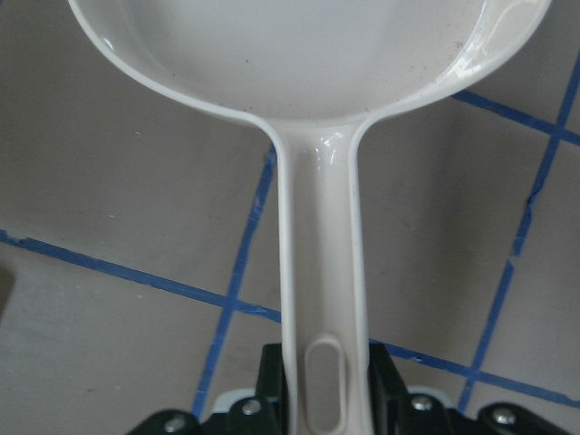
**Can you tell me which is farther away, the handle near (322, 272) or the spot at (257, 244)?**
The spot at (257, 244).

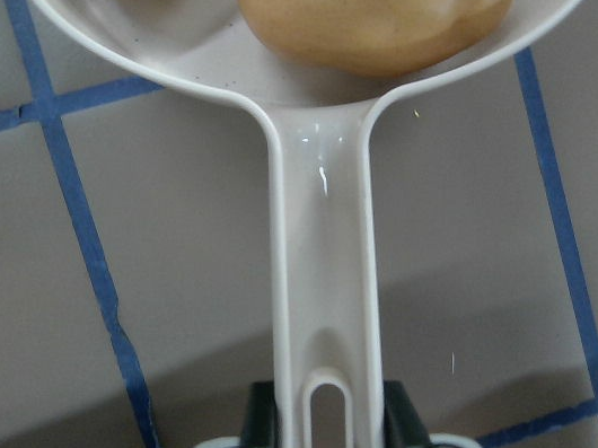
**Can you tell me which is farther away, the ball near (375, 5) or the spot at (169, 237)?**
The spot at (169, 237).

